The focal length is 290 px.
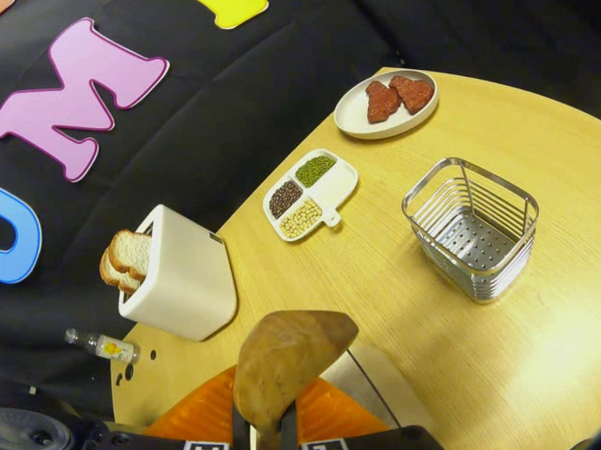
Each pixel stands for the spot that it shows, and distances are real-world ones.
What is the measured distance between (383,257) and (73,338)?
67.4 cm

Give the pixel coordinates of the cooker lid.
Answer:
(16,431)

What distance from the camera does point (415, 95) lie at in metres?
0.402

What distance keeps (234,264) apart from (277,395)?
1.479 ft

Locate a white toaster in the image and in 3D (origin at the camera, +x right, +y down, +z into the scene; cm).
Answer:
(174, 276), at (-17.6, 8.2, 36.6)

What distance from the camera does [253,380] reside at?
3.37 inches

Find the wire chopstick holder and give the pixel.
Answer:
(471, 227)

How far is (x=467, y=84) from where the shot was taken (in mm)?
370

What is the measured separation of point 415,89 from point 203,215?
580 mm

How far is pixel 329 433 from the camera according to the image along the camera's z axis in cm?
7.0

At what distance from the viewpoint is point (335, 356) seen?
9.8 cm

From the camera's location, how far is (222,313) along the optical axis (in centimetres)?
42.2

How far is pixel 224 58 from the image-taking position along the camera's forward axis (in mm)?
545

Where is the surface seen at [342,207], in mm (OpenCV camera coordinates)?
(62, -30, 418)

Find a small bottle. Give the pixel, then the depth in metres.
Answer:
[103, 345], 0.490 metres

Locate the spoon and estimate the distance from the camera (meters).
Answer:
(288, 364), 0.089 meters

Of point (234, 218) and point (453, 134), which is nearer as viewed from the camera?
point (453, 134)

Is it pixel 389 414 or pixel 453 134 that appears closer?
pixel 389 414

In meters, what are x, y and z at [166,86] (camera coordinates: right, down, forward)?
(-0.285, -0.364, 0.516)

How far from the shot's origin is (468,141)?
32.6 centimetres

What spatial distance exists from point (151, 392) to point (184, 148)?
0.641 metres

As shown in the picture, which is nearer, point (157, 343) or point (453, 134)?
point (453, 134)
